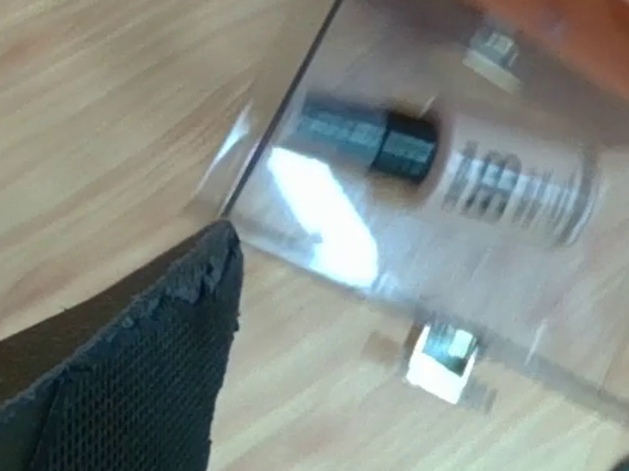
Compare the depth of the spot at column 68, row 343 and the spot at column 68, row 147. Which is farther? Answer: spot at column 68, row 147
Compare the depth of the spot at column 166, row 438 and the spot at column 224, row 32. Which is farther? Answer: spot at column 224, row 32
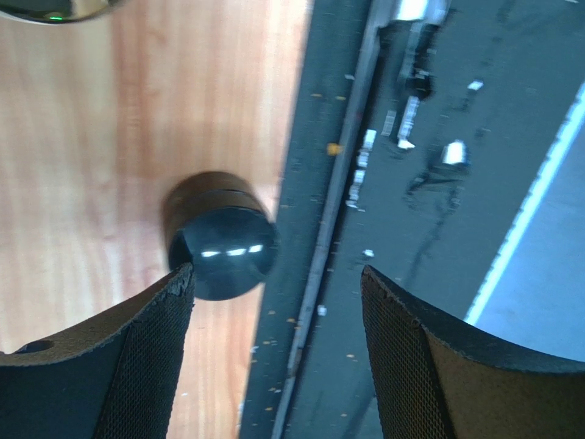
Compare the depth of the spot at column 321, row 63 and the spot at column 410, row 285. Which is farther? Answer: spot at column 410, row 285
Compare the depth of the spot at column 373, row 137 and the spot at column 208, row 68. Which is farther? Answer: spot at column 373, row 137
